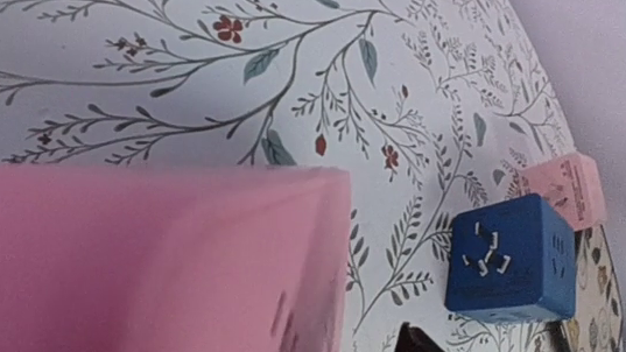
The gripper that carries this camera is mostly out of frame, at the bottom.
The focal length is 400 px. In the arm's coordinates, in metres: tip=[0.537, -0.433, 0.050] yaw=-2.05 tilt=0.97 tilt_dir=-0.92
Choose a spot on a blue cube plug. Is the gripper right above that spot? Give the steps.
Blue cube plug: at (513, 259)
Going straight down, the gripper lands at: (208, 336)
Error right in the image ≈ 0.141 m
Error up in the image ≈ 0.025 m
Image right, in the arm's axes = (cos(yaw), sin(yaw)) = (cos(-2.05), sin(-2.05)) = (-0.461, -0.887)
Image up, in the arm's axes = (-sin(yaw), cos(yaw)) = (0.887, -0.461)
Move = error right × image right + error up × image up = 0.141 × (-0.461, -0.887) + 0.025 × (0.887, -0.461) = (-0.043, -0.137) m
Target = tip + move = (0.537, -0.433) + (-0.043, -0.137) = (0.494, -0.570) m
Distance to move = √((-0.043)² + (-0.137)²) = 0.144 m
Lined up (within 0.02 m)? 0.144 ≥ 0.02, so no
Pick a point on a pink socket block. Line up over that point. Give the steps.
Pink socket block: at (568, 180)
Going straight down, the gripper lands at: (208, 336)
Error right in the image ≈ 0.262 m
Error up in the image ≈ 0.084 m
Image right, in the arm's axes = (cos(yaw), sin(yaw)) = (cos(-2.05), sin(-2.05)) = (-0.461, -0.887)
Image up, in the arm's axes = (-sin(yaw), cos(yaw)) = (0.887, -0.461)
Move = error right × image right + error up × image up = 0.262 × (-0.461, -0.887) + 0.084 × (0.887, -0.461) = (-0.046, -0.271) m
Target = tip + move = (0.537, -0.433) + (-0.046, -0.271) = (0.491, -0.704) m
Distance to move = √((-0.046)² + (-0.271)²) = 0.275 m
Lined up to begin with (within 0.02 m)? 0.275 ≥ 0.02, so no
